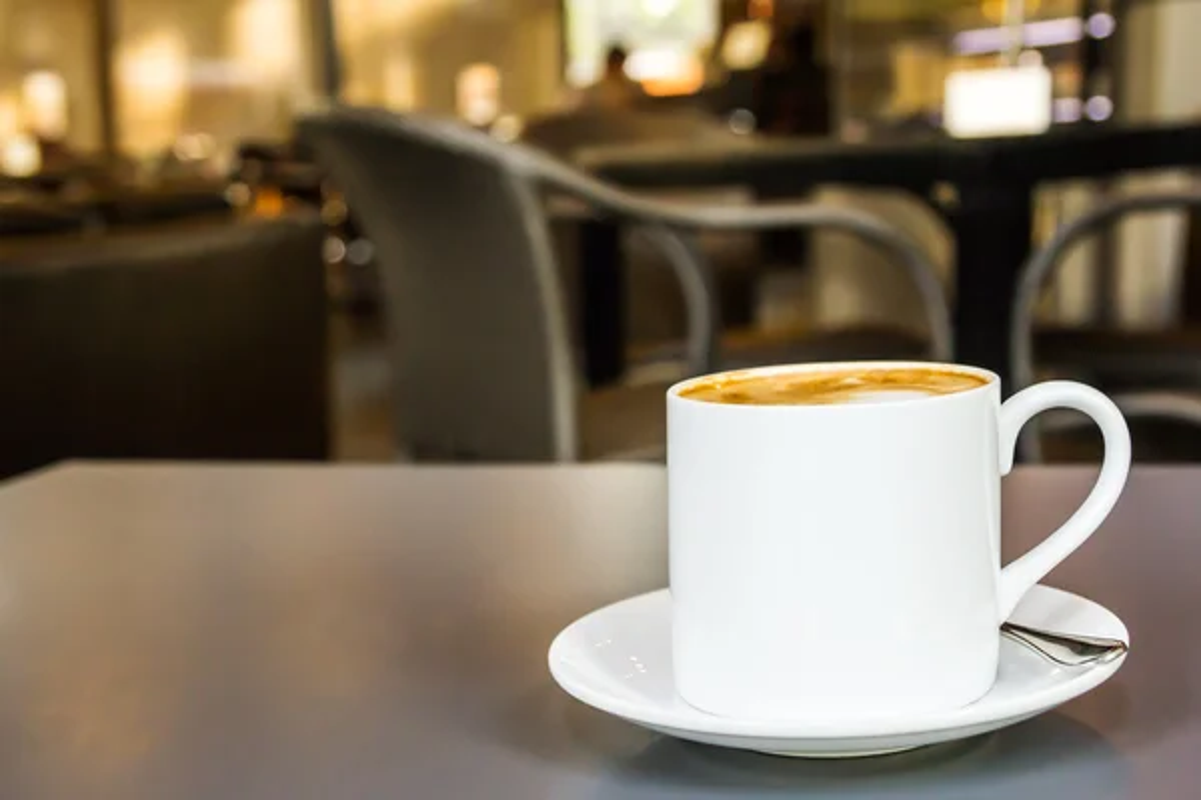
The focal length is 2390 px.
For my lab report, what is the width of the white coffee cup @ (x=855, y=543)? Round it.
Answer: 9 centimetres
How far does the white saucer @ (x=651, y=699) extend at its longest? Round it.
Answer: 14 centimetres
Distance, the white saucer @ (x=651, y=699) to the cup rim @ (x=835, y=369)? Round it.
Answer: 10 centimetres
